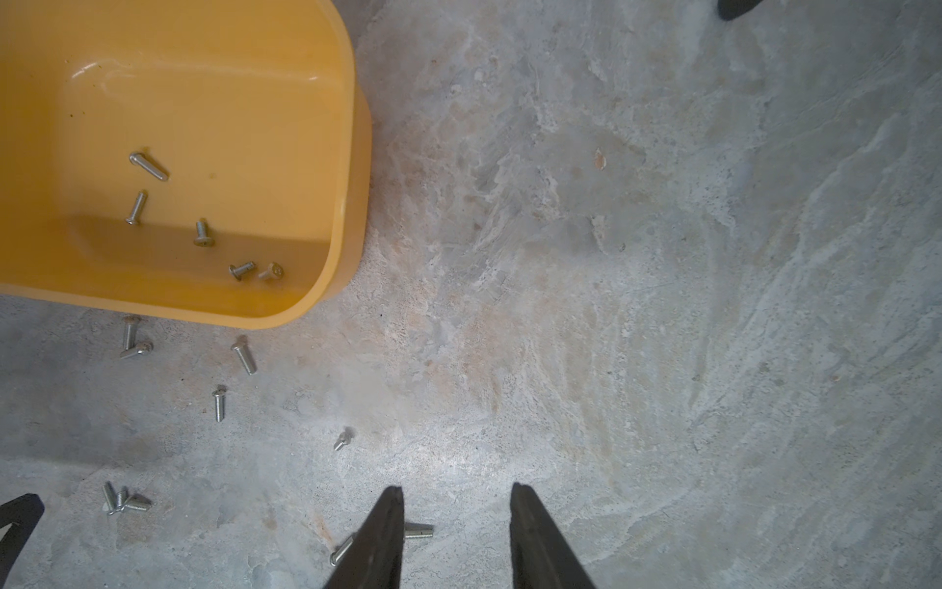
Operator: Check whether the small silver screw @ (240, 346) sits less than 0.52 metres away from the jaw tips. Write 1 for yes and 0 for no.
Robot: 1
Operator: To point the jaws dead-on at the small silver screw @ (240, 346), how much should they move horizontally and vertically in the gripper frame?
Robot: 0.160 metres left; 0.041 metres down
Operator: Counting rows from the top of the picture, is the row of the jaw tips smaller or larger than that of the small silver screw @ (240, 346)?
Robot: larger
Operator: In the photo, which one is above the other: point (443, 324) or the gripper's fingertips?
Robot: point (443, 324)
